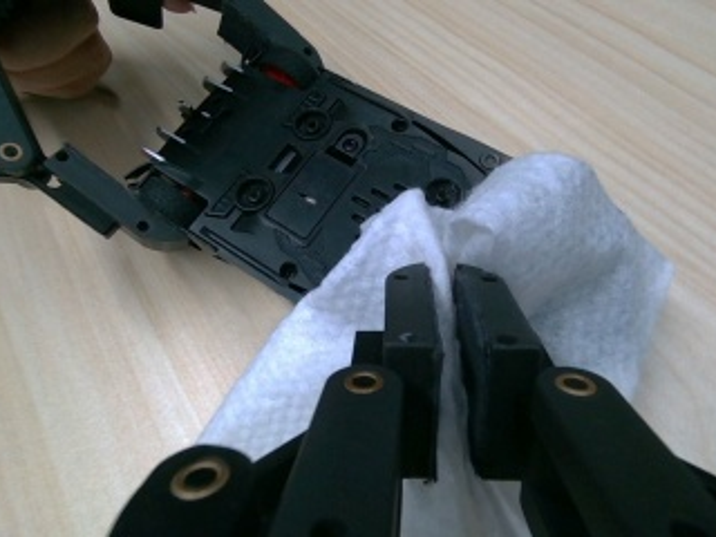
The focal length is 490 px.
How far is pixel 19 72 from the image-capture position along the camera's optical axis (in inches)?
7.31

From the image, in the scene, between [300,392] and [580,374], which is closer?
[580,374]

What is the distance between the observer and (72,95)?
0.216 m

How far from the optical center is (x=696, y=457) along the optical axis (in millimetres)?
114

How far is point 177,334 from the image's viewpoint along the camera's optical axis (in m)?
0.160

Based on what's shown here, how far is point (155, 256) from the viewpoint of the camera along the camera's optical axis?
17.9 cm

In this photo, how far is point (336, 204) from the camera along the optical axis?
0.472ft

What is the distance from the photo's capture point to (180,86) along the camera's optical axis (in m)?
0.228

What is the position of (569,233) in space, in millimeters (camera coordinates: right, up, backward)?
(43, 7, -96)

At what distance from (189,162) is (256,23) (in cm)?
4.9

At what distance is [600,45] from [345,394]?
0.197 meters

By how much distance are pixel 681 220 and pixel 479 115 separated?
0.264 feet

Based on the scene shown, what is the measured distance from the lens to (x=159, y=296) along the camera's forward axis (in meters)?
0.169

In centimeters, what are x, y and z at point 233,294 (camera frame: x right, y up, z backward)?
(-4.1, -0.8, -16.4)

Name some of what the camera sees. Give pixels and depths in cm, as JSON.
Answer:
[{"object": "white wipe", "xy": [544, 256], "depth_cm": 9.6}]

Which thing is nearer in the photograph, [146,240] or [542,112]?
[146,240]

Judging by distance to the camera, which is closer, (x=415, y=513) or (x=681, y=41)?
(x=415, y=513)

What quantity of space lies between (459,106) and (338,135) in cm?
6.5
